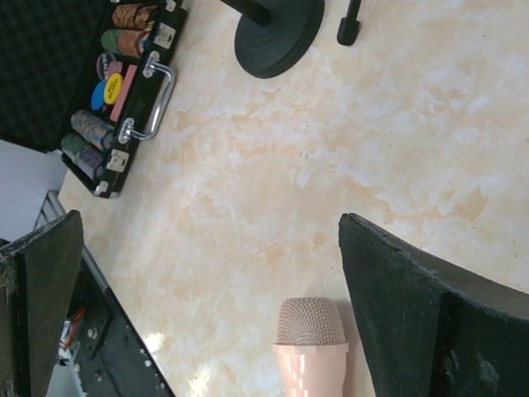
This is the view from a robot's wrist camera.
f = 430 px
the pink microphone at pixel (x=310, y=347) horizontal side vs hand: right
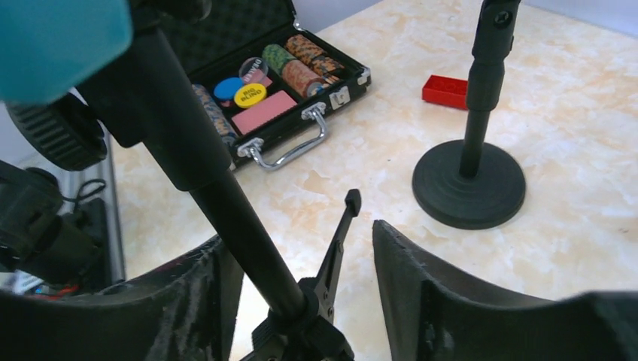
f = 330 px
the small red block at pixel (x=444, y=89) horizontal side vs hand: right
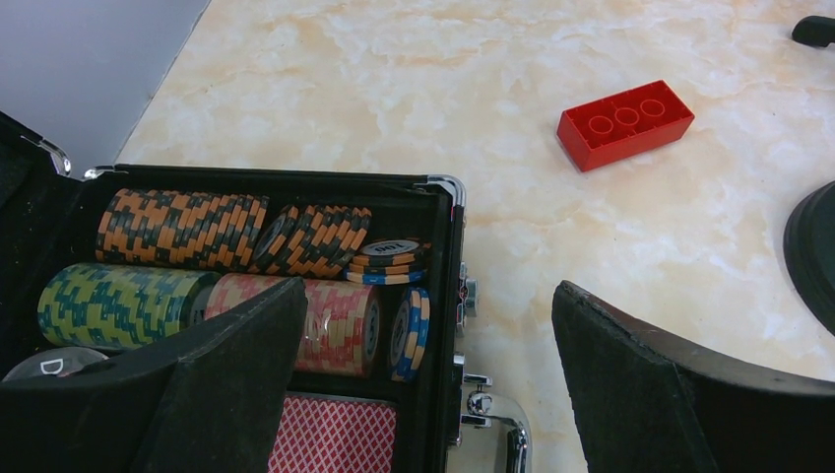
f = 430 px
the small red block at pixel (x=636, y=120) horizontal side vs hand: right
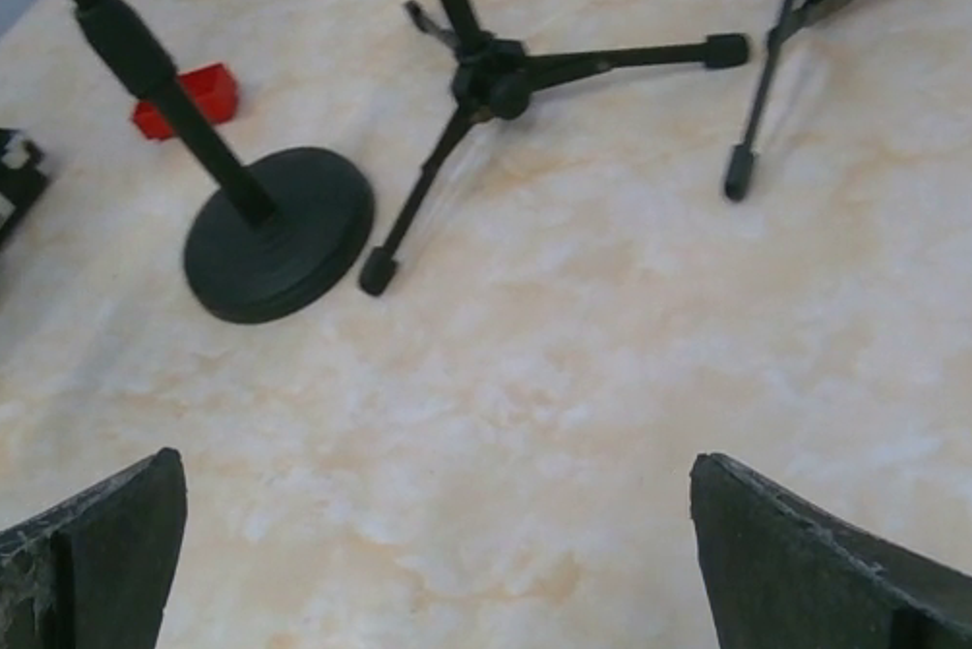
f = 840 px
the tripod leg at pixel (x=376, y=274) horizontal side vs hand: left
